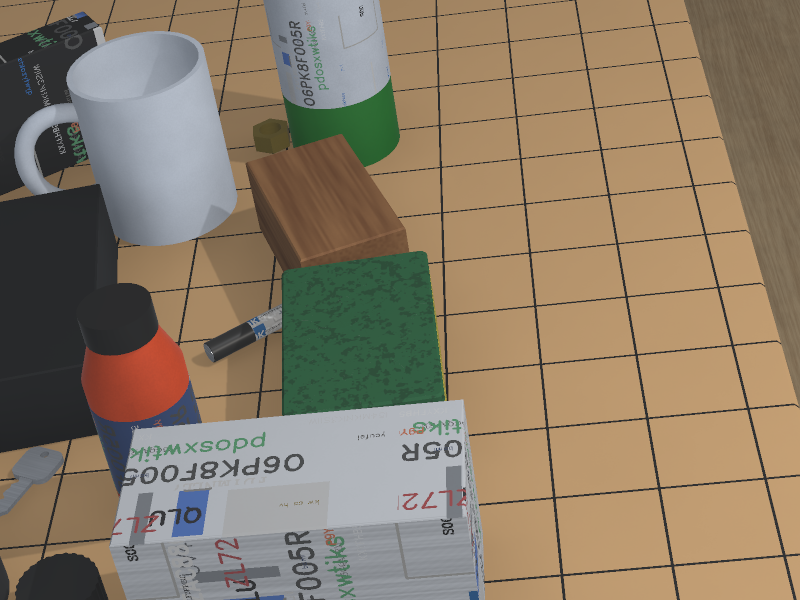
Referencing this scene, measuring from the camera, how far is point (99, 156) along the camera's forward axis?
84.5 cm

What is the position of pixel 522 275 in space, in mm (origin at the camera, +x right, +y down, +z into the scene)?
(60, -12, 807)

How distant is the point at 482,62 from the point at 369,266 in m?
0.257

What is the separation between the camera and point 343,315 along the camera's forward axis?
2.407 feet

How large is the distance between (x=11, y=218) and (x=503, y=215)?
24.9 cm

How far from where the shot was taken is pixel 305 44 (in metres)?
0.856

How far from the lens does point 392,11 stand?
104.2 centimetres

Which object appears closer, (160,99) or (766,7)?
(160,99)

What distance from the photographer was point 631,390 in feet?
2.394

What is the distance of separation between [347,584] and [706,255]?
0.289 m

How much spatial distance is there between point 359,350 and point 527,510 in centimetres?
10.1

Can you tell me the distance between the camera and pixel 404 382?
2.270 ft

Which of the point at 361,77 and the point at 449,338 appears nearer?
the point at 449,338

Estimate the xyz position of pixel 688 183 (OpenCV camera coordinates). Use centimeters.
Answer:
(14.8, -6.0, 85.0)

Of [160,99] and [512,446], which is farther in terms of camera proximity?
[160,99]

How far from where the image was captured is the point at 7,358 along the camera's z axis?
73.9 cm

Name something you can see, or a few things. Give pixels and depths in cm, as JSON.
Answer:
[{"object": "key", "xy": [30, 474], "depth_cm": 73.4}, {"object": "battery", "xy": [244, 334], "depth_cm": 78.4}]

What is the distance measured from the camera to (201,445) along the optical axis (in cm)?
62.6
